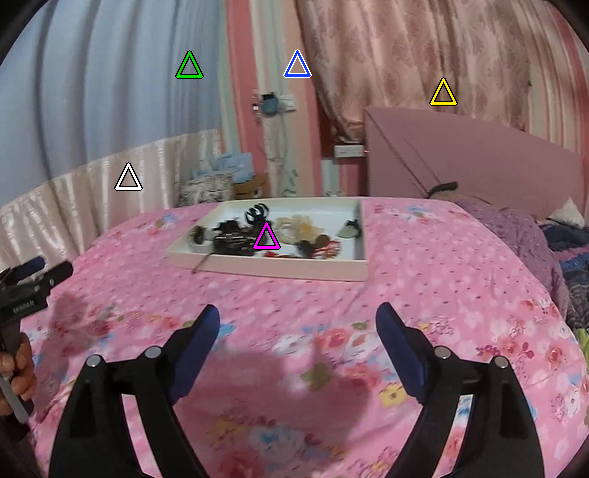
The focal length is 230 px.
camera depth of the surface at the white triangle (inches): 25.2
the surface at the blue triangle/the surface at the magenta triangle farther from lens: surface at the blue triangle
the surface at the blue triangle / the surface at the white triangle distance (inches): 37.1
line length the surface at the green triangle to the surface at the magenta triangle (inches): 36.8
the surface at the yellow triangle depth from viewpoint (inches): 32.1
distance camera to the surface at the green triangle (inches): 28.9
